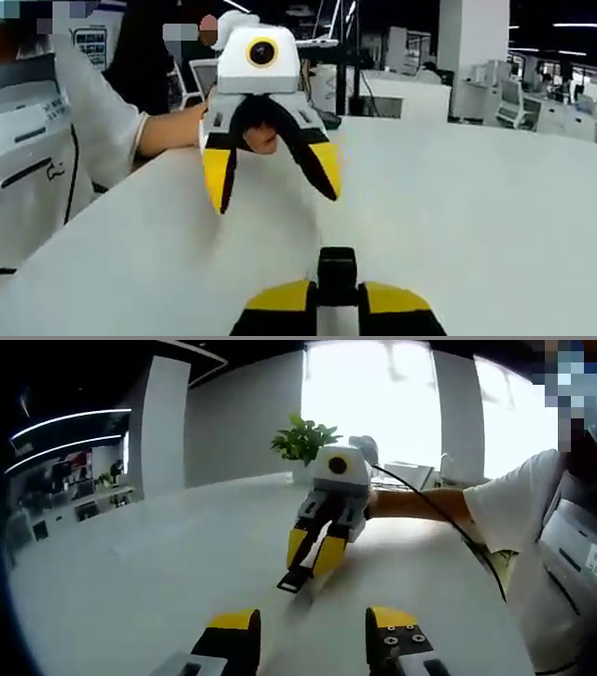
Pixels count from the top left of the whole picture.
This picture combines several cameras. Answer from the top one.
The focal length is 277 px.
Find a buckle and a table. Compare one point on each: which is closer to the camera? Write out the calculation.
Buckle: pixel (336, 268), depth: about 13.5 cm
Table: pixel (553, 244), depth: about 19.1 cm
Depths: 13.5 < 19.1
Closer: buckle
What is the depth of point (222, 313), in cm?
13.0
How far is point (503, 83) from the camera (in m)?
2.942
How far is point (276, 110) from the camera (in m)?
0.248
